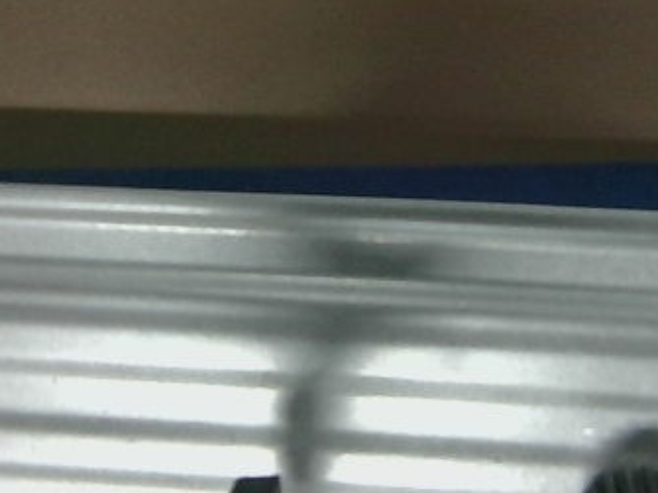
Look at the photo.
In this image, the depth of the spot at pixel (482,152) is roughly 14.1 cm.
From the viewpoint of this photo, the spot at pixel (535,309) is 14.4 cm away.
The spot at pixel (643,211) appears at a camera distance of 13.5 cm.
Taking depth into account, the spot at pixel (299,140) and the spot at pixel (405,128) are 1.7 cm apart.
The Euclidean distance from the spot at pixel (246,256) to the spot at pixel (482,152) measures 4.2 cm.
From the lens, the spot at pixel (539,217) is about 13.9 cm away.
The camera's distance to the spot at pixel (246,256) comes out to 15.0 cm.
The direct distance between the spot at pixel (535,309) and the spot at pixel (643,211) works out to 2.3 cm.
